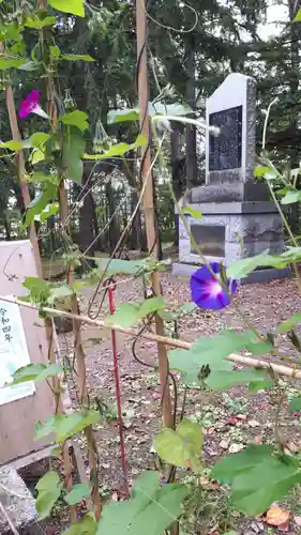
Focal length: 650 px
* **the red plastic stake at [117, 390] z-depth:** 2258 millimetres
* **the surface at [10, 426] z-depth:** 2378 millimetres
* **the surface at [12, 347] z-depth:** 2414 millimetres
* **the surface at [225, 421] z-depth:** 2734 millimetres
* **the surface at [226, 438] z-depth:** 2646 millimetres
